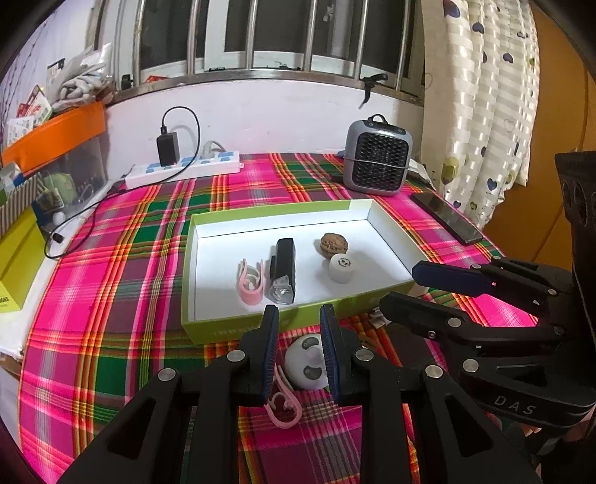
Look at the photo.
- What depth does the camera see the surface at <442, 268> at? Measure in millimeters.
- The camera is 135 mm from the surface at <442, 268>.
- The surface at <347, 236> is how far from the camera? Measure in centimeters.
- I'd say 29.4 cm.
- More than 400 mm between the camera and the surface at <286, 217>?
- No.
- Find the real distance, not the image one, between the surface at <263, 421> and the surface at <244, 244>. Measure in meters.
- Roughly 0.194 m.
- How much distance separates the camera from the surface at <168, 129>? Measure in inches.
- That's 16.9 in.
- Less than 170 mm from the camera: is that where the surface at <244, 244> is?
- No.
